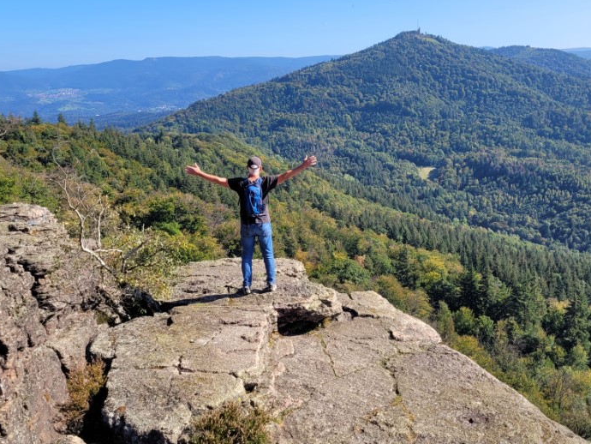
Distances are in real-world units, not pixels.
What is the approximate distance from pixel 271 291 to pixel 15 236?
625 cm

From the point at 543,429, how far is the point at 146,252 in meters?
10.7

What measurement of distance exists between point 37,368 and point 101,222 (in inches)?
197

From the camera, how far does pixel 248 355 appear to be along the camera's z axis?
9542 mm

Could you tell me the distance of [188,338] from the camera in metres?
10.1

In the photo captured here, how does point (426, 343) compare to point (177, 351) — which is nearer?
point (177, 351)

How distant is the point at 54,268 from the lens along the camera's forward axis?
31.4 feet

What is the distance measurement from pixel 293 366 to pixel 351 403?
177cm

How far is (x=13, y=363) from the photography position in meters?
8.22

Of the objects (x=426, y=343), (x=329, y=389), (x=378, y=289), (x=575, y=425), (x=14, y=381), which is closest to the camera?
(x=14, y=381)

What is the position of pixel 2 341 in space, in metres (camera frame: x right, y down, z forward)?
(-5.20, 2.13, 8.07)

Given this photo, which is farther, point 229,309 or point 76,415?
point 229,309

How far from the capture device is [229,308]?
11.5 m

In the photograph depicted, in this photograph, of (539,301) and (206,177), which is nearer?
(206,177)

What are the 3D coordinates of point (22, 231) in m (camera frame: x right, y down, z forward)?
(-6.60, 0.24, 10.89)

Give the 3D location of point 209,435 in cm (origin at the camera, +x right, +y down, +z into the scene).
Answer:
(-142, 355, 735)

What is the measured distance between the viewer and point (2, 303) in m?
8.36

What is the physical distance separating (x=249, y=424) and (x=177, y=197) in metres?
58.2

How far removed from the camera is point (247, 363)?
929 cm

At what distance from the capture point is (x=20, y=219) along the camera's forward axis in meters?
12.4

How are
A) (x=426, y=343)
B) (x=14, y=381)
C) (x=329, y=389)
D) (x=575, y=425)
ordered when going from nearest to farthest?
1. (x=14, y=381)
2. (x=329, y=389)
3. (x=426, y=343)
4. (x=575, y=425)

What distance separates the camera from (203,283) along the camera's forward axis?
13.3 m

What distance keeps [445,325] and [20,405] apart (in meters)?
54.4
